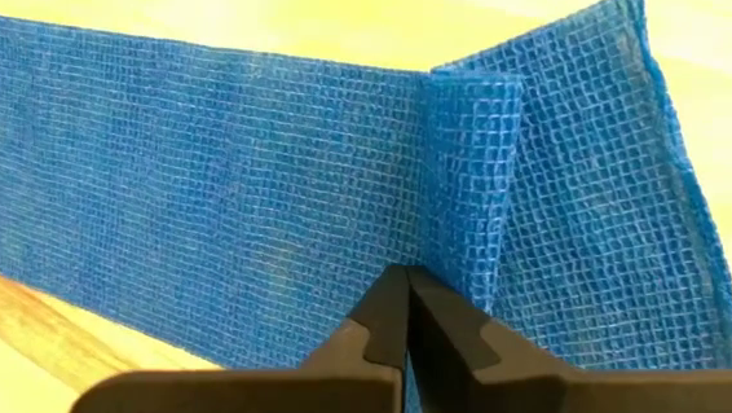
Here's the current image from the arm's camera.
point-to-point distance the bandage located at <204, 209>–point <494, 264>: 91 millimeters
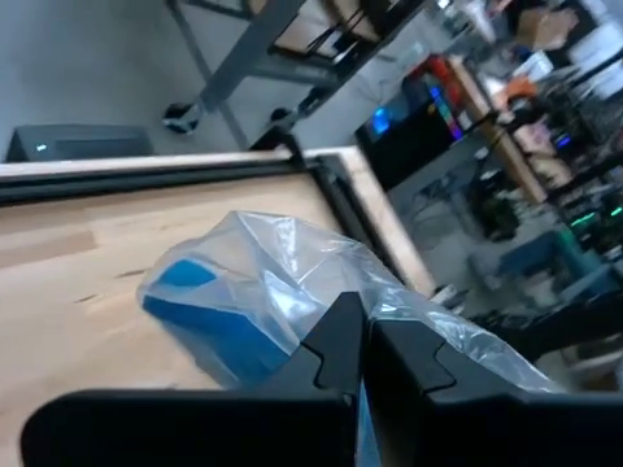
point-to-point distance the bagged bandage located at <210, 318>–point <335, 349>: 53 millimeters
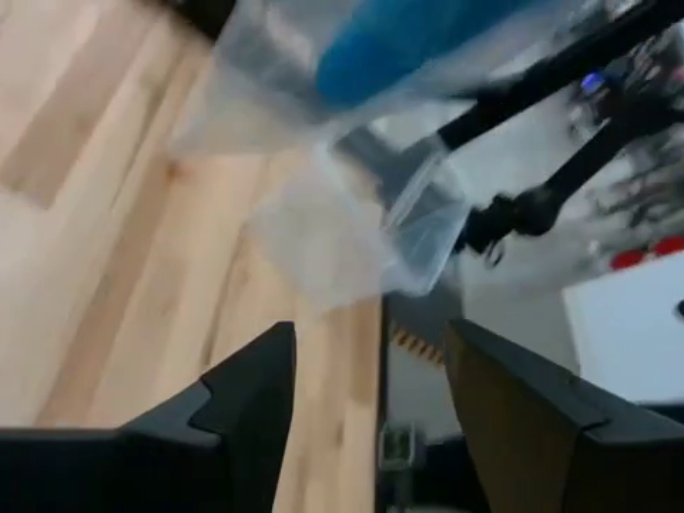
point-to-point distance point <667, 376>–point <674, 361>: 113 millimeters
